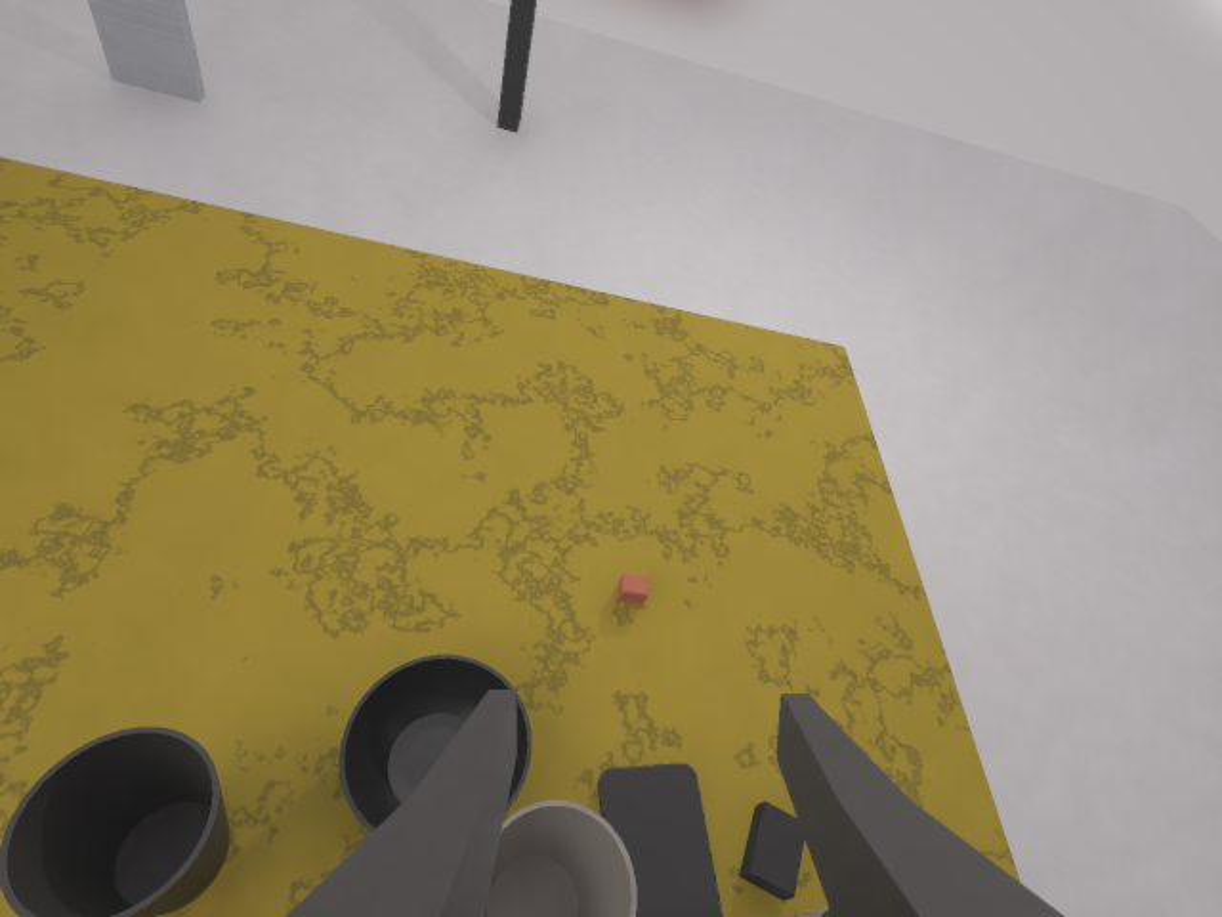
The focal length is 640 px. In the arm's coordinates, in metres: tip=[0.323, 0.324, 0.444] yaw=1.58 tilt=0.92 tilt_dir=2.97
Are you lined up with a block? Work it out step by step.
Block: at (774, 851)
Going straight down, the gripper lands at: (491, 894)
Error right in the picture: about 0.190 m
Error up in the picture: about 0.029 m
Picture right, in the arm's axes = (cos(yaw), sin(yaw)) = (cos(1.58), sin(1.58)) = (-0.009, 1.000)
Picture up, in the arm's axes = (-sin(yaw), cos(yaw)) = (-1.000, -0.009)
Move = error right * picture right + error up * picture up = 0.190 * (-0.009, 1.000) + 0.029 * (-1.000, -0.009) = (-0.031, 0.190) m
New position = tip + move = (0.323, 0.324) + (-0.031, 0.190) = (0.292, 0.514) m
Distance to move = sqrt((-0.031)^2 + 0.190^2) = 0.193 m
Lined up (within 0.02 m)? 0.193 >= 0.02, so no
